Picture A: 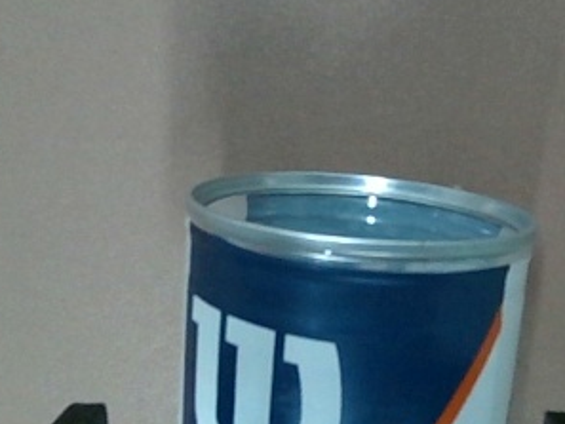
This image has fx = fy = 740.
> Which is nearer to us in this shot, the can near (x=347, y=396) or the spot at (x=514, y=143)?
The can near (x=347, y=396), it seems.
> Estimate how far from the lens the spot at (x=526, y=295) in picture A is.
Somewhere near 19.4 cm.
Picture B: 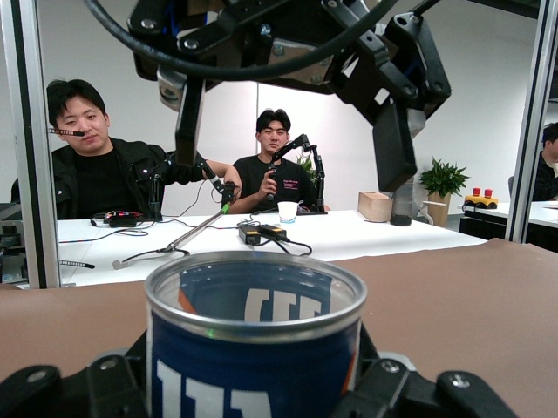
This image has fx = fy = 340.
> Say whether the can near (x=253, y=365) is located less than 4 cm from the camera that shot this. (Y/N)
N
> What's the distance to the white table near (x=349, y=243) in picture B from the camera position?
Roughly 99.6 cm from the viewpoint.
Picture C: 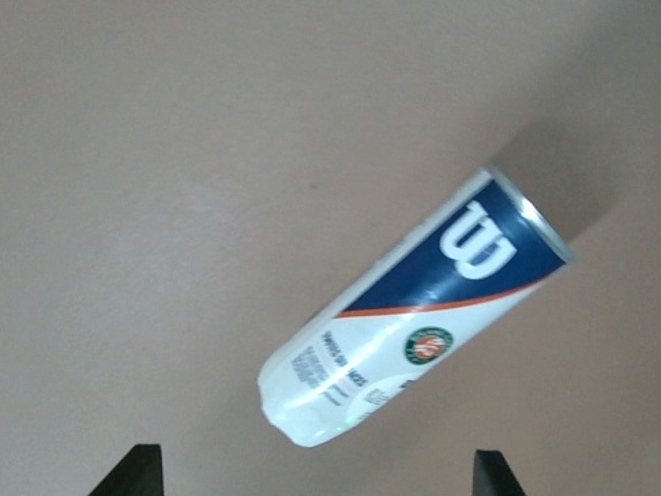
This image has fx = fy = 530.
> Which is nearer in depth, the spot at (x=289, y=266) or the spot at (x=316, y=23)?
The spot at (x=316, y=23) is nearer the lens.
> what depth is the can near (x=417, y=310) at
Close to 29.2 cm.
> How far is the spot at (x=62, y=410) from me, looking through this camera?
Depth: 45.3 cm.
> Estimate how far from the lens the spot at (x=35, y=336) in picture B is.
Maybe 43.2 cm.
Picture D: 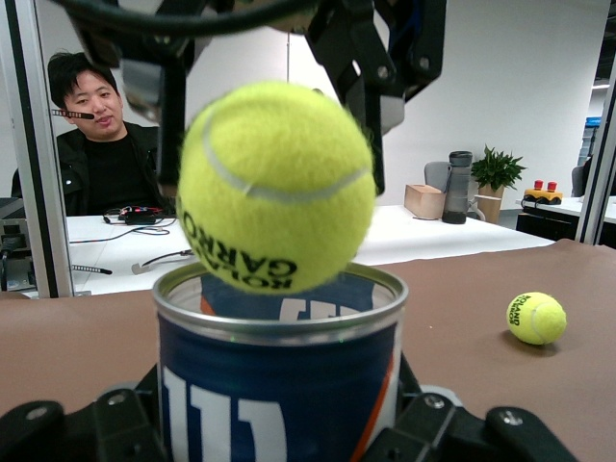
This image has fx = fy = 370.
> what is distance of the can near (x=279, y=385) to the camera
Somewhere near 9.0 cm.
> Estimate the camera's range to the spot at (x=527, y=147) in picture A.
18.6 cm from the camera.
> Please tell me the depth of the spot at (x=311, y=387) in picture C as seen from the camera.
About 32.1 cm from the camera.
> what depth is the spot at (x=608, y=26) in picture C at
Around 29.4 cm.
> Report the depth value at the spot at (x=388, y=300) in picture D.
It's 12.7 cm away.
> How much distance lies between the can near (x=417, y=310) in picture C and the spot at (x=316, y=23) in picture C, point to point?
Roughly 17.9 cm.
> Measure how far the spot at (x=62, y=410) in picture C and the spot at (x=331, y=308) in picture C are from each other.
Around 28.0 cm, point to point.
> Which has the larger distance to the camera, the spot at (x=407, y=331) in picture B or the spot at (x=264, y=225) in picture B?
Looks like the spot at (x=264, y=225) in picture B.
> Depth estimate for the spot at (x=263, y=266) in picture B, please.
Looks like 15.5 cm.
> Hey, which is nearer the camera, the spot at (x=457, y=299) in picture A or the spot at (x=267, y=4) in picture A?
That's the spot at (x=457, y=299) in picture A.
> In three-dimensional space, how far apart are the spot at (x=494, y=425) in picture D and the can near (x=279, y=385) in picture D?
Roughly 6.0 cm in a straight line.
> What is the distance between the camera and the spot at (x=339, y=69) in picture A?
Close to 19.1 cm.
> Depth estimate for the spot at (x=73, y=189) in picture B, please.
That's 140.5 cm.
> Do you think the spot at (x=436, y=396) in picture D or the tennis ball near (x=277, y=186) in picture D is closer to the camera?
Pretty sure it's the tennis ball near (x=277, y=186) in picture D.
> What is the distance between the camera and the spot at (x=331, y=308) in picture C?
It's 33.2 cm away.
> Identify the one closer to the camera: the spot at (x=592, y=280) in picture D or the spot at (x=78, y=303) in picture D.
The nearer one is the spot at (x=78, y=303) in picture D.
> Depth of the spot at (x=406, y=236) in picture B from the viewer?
It's roughly 111.3 cm from the lens.
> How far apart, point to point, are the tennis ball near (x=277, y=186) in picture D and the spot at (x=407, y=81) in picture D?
Best guess: 11.6 cm.
